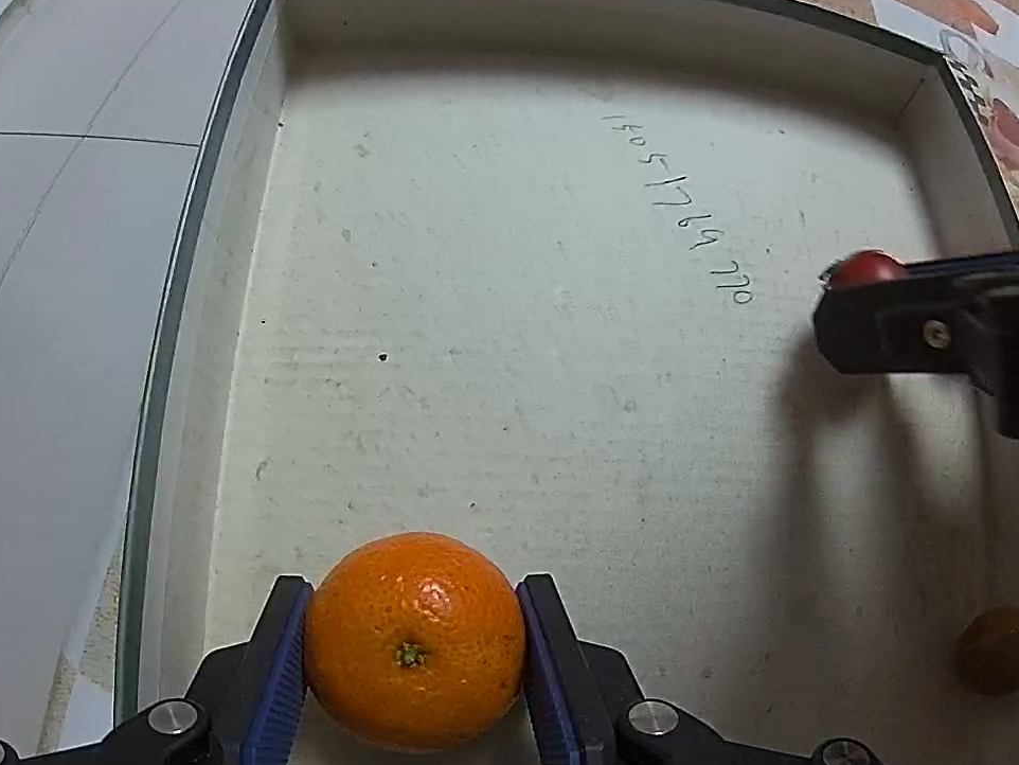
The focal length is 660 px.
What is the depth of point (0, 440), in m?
0.797
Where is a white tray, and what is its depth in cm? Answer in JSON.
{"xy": [447, 306], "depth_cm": 14.8}
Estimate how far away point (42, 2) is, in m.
1.074
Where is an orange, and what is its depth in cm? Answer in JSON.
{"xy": [411, 630], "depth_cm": 9.7}
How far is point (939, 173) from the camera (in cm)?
14.6
